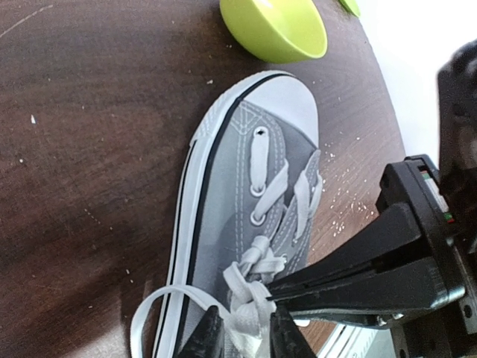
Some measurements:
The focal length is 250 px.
- forward reach from fingertips to the glossy round lime-green bowl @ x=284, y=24: 206 mm
- the shoe distance along gripper axis: 62 mm
- side offset from the gripper to the glossy round lime-green bowl: Right: 37 mm
- wrist image vertical delta from the tool axis to the glossy round lime-green bowl: Up: 148 mm
- gripper-frame vertical shift to the shoe: Up: 28 mm
